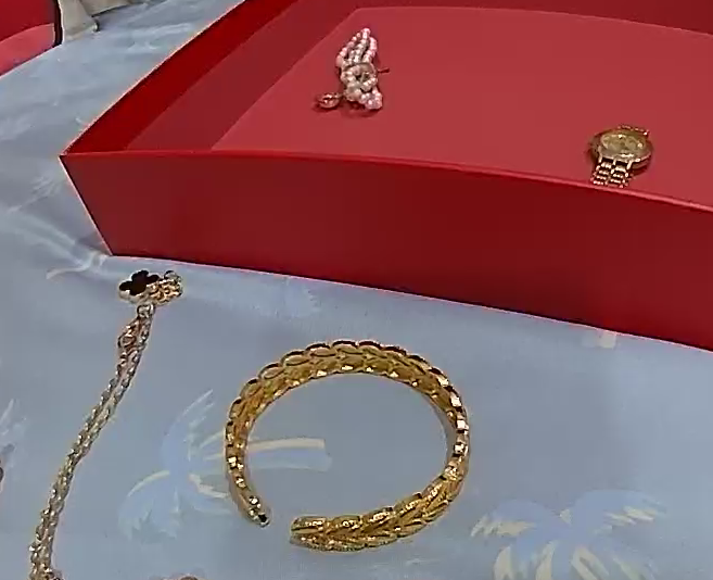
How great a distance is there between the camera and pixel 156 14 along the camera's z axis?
0.474 metres

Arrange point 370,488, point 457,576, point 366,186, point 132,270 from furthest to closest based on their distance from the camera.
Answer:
point 132,270 → point 366,186 → point 370,488 → point 457,576

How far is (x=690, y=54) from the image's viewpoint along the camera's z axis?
29.4 centimetres

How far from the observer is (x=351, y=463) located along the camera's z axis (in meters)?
0.151

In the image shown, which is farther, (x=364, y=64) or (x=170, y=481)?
(x=364, y=64)

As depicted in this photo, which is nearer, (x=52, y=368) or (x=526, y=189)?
(x=526, y=189)

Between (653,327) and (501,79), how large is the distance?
0.165 meters

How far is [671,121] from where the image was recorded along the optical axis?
0.824 feet

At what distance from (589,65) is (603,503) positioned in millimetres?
229

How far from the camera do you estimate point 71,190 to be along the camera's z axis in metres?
0.303

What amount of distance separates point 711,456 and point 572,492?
36 millimetres

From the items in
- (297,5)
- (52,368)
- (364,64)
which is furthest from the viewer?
(297,5)

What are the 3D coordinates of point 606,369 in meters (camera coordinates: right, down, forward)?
(0.064, 0.019, 0.163)

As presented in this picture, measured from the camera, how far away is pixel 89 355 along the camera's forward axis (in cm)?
19.9

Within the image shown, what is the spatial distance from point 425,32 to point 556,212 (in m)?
0.225

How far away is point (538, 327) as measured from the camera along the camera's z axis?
0.583 ft

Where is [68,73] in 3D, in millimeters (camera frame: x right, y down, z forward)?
(-203, -164, 434)

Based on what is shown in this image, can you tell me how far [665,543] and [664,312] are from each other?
0.063 m

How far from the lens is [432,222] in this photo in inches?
6.85

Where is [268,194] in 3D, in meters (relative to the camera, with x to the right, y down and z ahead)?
(-0.025, -0.028, 0.190)

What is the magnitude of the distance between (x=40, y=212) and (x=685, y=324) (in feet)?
0.888

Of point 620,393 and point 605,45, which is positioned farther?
point 605,45

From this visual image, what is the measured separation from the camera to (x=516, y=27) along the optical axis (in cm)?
33.4
